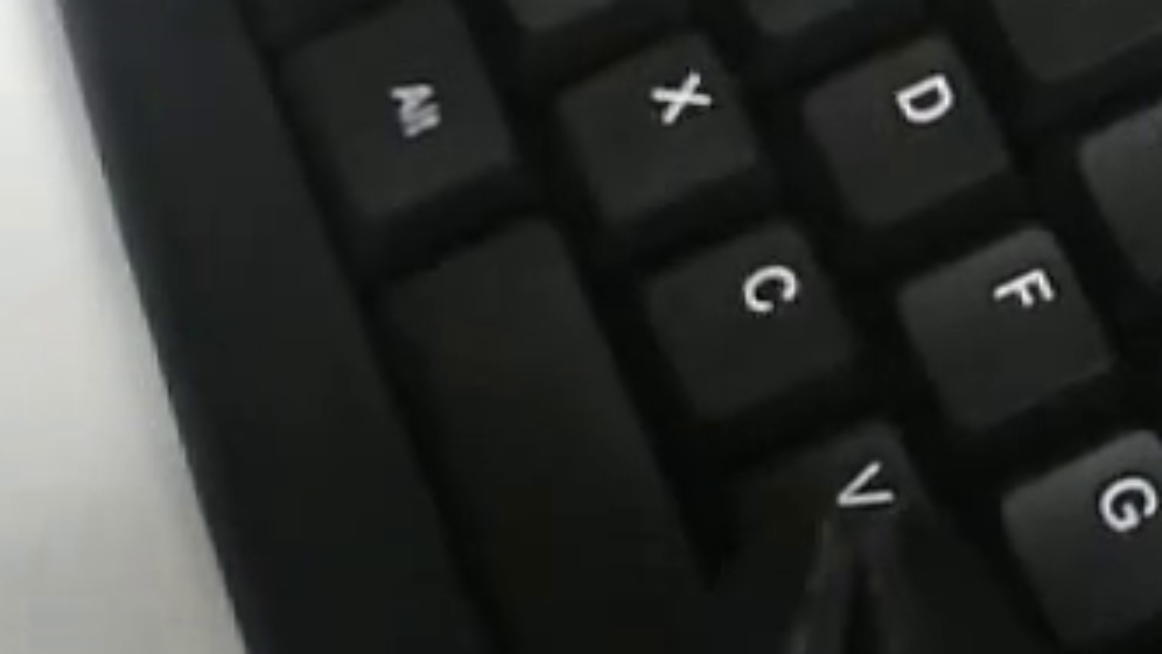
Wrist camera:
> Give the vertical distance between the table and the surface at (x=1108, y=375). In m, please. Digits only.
0.016
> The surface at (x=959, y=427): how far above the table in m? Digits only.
0.016
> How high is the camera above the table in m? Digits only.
0.157
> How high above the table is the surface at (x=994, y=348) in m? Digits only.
0.016
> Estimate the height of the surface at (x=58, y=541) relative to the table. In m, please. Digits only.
0.000
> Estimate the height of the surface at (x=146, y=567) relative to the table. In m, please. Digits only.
0.000
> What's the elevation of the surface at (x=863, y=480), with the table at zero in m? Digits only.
0.016
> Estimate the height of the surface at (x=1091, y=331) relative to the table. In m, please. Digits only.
0.016
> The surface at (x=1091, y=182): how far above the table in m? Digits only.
0.016
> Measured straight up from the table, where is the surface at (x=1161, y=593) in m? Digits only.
0.017
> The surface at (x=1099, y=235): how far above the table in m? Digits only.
0.016
